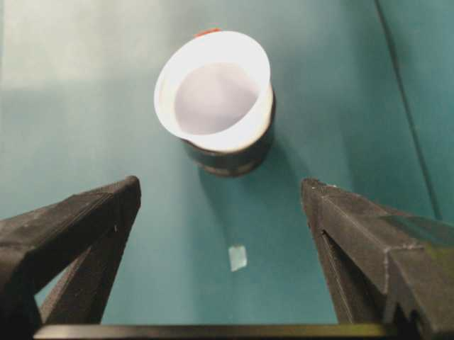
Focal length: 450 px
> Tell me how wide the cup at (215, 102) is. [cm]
Around 7.3 cm.
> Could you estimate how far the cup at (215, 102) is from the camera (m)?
Around 0.320 m.
